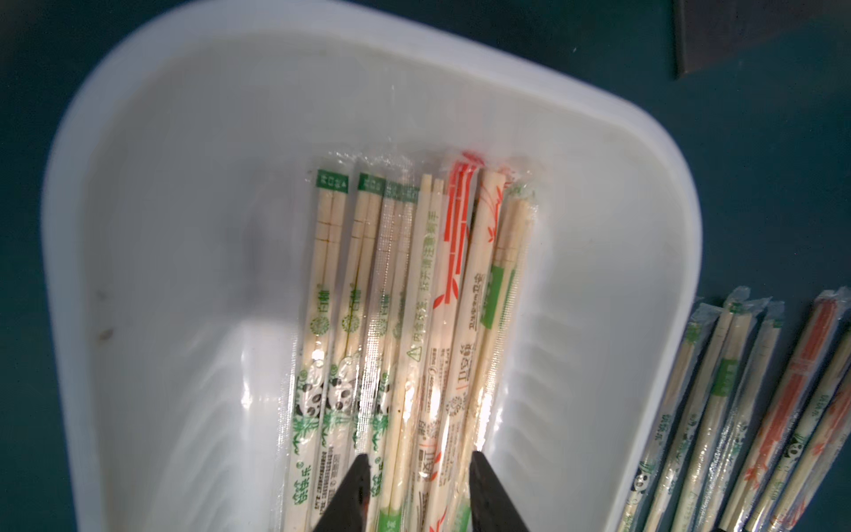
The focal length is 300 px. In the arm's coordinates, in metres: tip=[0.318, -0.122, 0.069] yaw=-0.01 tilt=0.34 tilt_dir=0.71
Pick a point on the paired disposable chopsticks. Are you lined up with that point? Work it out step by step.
Paired disposable chopsticks: pixel (415, 300)
Spot straight below the gripper: (396, 372)
Error right in the picture ≈ 0.009 m
Error up in the picture ≈ 0.031 m
Picture right, in the arm's axes = (cos(yaw), sin(yaw)) = (cos(-0.01), sin(-0.01)) = (1.000, -0.010)
Picture up, in the arm's axes = (-sin(yaw), cos(yaw)) = (0.010, 1.000)
Move = error right × picture right + error up × picture up = 0.009 × (1.000, -0.010) + 0.031 × (0.010, 1.000) = (0.009, 0.031) m
New position = tip + move = (0.318, -0.122) + (0.009, 0.031) = (0.327, -0.091) m
Distance to move = √(0.009² + 0.031²) = 0.032 m
Lined up (within 0.02 m)? 0.032 ≥ 0.02, so no
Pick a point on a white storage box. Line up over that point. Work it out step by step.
White storage box: pixel (668, 193)
Spot straight below the gripper: (396, 372)
Error right in the picture ≈ 0.072 m
Error up in the picture ≈ 0.073 m
Picture right, in the arm's axes = (cos(yaw), sin(yaw)) = (cos(-0.01), sin(-0.01)) = (1.000, -0.010)
Picture up, in the arm's axes = (-sin(yaw), cos(yaw)) = (0.010, 1.000)
Move = error right × picture right + error up × picture up = 0.072 × (1.000, -0.010) + 0.073 × (0.010, 1.000) = (0.073, 0.072) m
New position = tip + move = (0.318, -0.122) + (0.073, 0.072) = (0.391, -0.050) m
Distance to move = √(0.073² + 0.072²) = 0.103 m
Lined up to begin with (within 0.02 m)? 0.103 ≥ 0.02, so no
